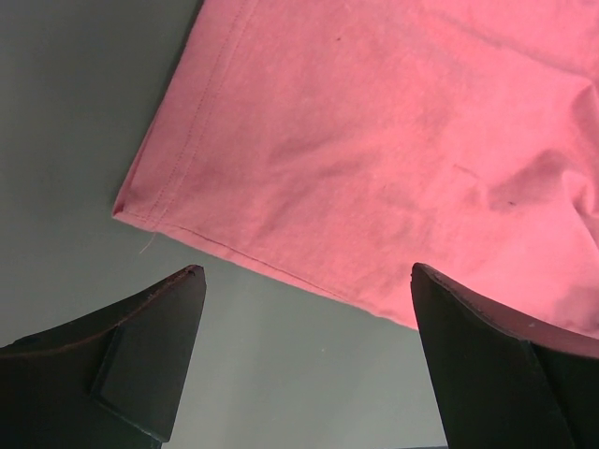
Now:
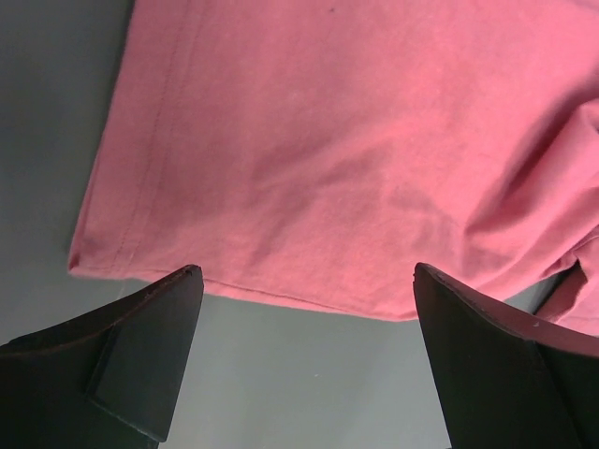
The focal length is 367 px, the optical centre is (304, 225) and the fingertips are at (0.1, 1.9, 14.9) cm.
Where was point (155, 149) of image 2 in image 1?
[195, 127]
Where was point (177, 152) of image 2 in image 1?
[211, 131]
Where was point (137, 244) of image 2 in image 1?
[170, 202]
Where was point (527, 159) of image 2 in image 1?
[497, 175]
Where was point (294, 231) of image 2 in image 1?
[296, 213]
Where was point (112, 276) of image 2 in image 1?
[146, 226]
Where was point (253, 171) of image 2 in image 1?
[268, 156]
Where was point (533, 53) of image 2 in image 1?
[500, 88]
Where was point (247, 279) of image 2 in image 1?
[253, 249]
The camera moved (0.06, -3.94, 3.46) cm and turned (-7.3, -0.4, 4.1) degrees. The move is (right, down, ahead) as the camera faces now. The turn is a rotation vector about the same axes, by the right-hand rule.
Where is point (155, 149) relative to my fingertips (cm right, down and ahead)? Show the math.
Same point in image 1: (195, 127)
Lens distortion: small
With the camera's turn undone = (195, 127) rotated by (7.3, 0.4, -4.1) degrees = (185, 84)
Shift in y = 84 − 149 = -65 px
Pixels from centre = 84 − 225 = -141 px
Depth = (focal length × move down − pixels from centre × move ahead) ÷ shift = (367 × (-3.94) − (-141) × 3.46) ÷ (-65) = (-1445.98 − (-487.86)) ÷ (-65) = -958.12 ÷ (-65) = 14.7 cm
Right of the camera = (x − centre x) × depth ÷ focal length = (155 − 304) × 14.7 ÷ 367 = -6.0 cm
Down from the camera = (y − centre y) × depth ÷ focal length = (149 − 225) × 14.7 ÷ 367 = -3.0 cm
From the fingertips = (right, down, depth) − fingertips = (-6.0, -3.0, 14.7) − (0.1, 1.9, 14.9) = (-6.1, -4.9, -0.2) cm
If I closed now, would that point be between the fingertips? no
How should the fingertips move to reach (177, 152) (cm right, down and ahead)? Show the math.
Same point in image 1: (211, 131)
Lens distortion: small
With the camera's turn undone = (211, 131) rotated by (7.3, 0.4, -4.1) degrees = (202, 87)
Shift in y = 87 − 152 = -65 px
Pixels from centre = 87 − 225 = -138 px
Depth = (focal length × move down − pixels from centre × move ahead) ÷ shift = (367 × (-3.94) − (-138) × 3.46) ÷ (-65) = (-1445.98 − (-477.48)) ÷ (-65) = -968.5 ÷ (-65) = 14.9 cm
Right of the camera = (x − centre x) × depth ÷ focal length = (177 − 304) × 14.9 ÷ 367 = -5.2 cm
Down from the camera = (y − centre y) × depth ÷ focal length = (152 − 225) × 14.9 ÷ 367 = -3.0 cm
From the fingertips = (right, down, depth) − fingertips = (-5.2, -3.0, 14.9) − (0.1, 1.9, 14.9) = (-5.3, -4.9, 0.0) cm
If I closed now, would that point be between the fingertips? no
